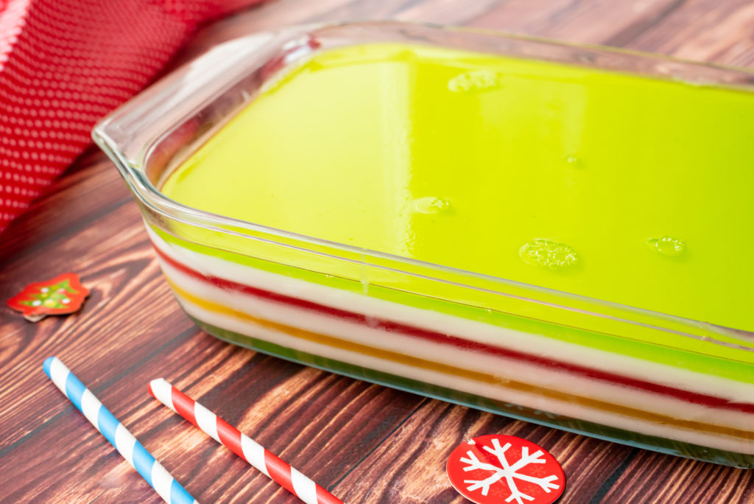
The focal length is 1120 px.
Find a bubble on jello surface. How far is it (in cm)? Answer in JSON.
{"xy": [548, 254], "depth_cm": 37.1}
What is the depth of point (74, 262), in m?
0.464
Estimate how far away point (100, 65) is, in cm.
54.2
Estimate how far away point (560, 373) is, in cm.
35.6
